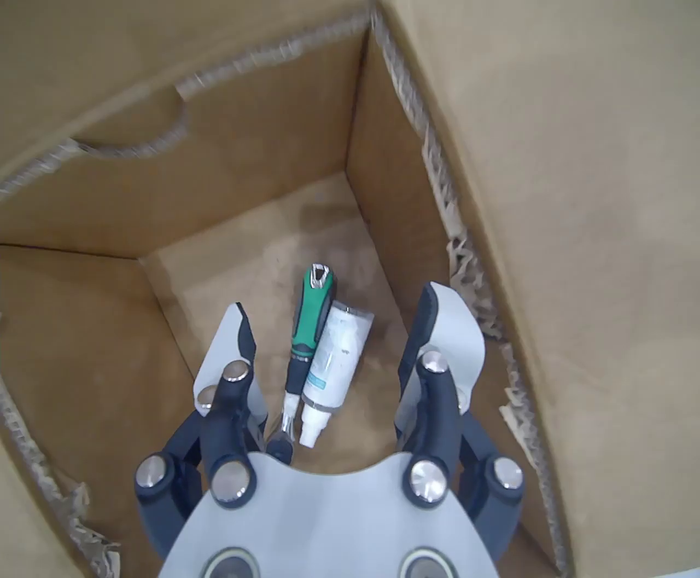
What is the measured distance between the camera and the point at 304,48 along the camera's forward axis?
0.371ft

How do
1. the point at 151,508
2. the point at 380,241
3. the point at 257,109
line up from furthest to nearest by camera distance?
the point at 380,241 → the point at 257,109 → the point at 151,508

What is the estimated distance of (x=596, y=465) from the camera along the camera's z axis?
0.103 metres

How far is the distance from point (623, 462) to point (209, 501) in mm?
160

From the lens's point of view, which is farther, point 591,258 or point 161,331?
point 161,331

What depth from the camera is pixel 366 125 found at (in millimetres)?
166

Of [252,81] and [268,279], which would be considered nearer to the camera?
[252,81]

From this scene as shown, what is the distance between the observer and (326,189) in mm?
266

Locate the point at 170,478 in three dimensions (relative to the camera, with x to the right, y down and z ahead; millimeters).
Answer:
(-48, 53, 69)

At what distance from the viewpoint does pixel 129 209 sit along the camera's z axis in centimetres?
16.8

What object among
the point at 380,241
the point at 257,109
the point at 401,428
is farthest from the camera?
the point at 380,241

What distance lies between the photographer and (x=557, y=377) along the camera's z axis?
3.94 inches

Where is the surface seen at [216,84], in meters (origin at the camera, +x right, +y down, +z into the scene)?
(-0.057, -0.088, 0.112)

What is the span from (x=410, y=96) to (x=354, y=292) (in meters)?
0.184

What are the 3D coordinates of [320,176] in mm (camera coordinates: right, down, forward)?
(-25, -104, 256)

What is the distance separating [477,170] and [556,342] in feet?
0.240

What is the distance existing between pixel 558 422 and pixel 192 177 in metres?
0.235

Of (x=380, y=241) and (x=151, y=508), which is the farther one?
(x=380, y=241)

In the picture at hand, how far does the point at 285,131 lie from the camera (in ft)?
0.541

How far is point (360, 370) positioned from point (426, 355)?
197mm

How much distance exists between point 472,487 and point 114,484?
7.87 inches

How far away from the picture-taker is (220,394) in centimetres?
7.8

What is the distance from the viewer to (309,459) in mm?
269
